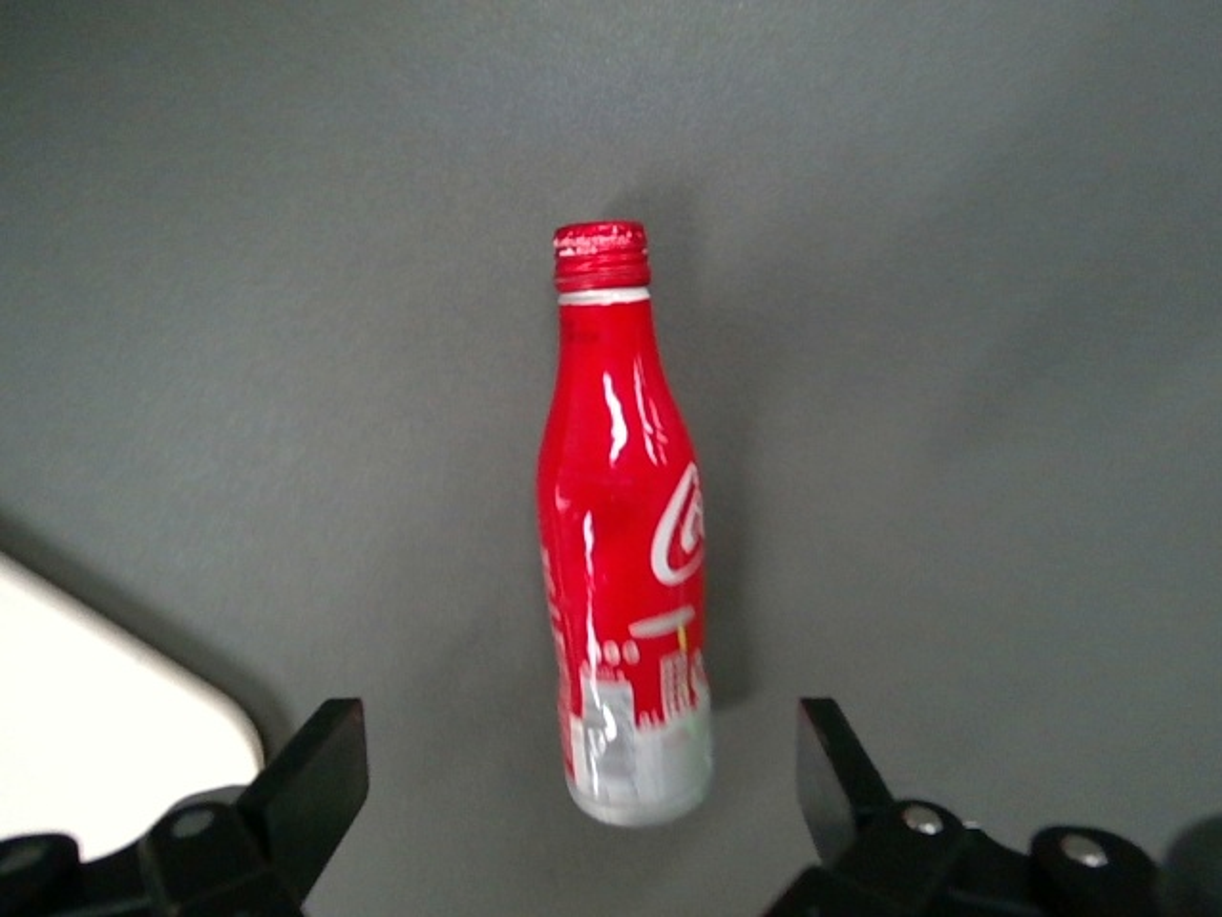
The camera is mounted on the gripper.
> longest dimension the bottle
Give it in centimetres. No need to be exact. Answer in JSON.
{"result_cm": 17}
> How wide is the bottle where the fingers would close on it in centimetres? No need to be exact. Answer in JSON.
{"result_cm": 4}
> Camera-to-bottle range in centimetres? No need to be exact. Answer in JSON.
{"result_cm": 19}
